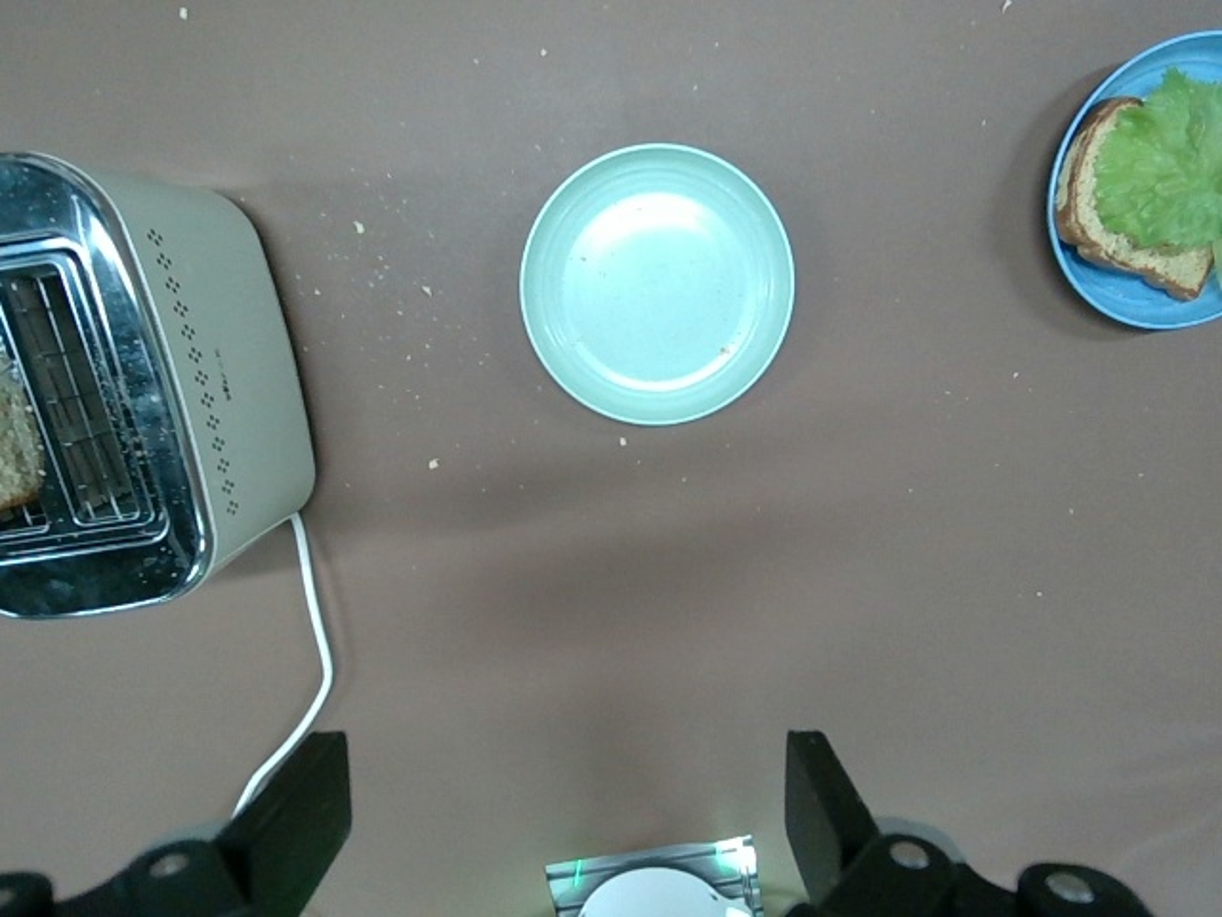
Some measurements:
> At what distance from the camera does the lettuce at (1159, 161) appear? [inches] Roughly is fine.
20in.
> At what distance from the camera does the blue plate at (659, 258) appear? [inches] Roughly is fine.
21in.
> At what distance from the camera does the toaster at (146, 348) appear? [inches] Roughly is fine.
15in.
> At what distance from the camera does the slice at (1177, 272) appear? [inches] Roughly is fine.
21in.
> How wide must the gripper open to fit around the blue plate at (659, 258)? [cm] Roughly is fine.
20cm.
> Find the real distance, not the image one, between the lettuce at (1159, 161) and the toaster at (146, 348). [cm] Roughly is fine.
65cm.
